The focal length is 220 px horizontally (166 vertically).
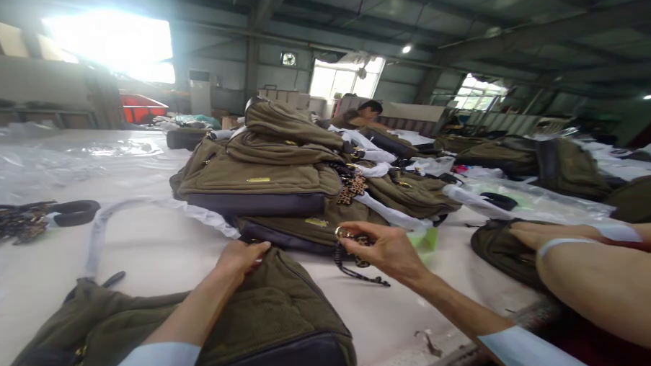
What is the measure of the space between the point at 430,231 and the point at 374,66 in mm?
9553

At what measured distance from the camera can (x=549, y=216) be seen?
2.871 feet

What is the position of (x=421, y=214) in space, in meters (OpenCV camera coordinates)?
(0.192, 0.088, 0.528)

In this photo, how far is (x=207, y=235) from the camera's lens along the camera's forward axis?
1.444ft

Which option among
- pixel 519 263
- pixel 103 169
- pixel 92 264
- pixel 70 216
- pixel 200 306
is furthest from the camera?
pixel 103 169

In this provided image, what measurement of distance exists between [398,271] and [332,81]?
8700 millimetres

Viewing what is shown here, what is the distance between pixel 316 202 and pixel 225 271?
215mm

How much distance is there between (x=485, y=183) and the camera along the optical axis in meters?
1.060

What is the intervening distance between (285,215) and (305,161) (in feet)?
0.487

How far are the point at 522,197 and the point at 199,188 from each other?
1.148 metres

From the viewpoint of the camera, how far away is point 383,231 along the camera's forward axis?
1.099 feet

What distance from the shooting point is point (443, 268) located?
0.497m

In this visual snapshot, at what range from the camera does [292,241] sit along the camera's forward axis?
0.411 meters

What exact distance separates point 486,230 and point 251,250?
53.9 centimetres

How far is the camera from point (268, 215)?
16.24 inches

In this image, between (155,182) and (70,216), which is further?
(155,182)

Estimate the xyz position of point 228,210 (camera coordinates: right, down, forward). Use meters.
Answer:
(-0.182, 0.068, 0.394)

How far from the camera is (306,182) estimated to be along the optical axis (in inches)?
16.71

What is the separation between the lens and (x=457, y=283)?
462 mm

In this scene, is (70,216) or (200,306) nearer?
(200,306)

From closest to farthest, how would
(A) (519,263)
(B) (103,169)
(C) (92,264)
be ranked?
(C) (92,264) → (A) (519,263) → (B) (103,169)

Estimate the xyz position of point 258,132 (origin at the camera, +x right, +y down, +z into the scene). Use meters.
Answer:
(-0.137, -0.136, 0.443)
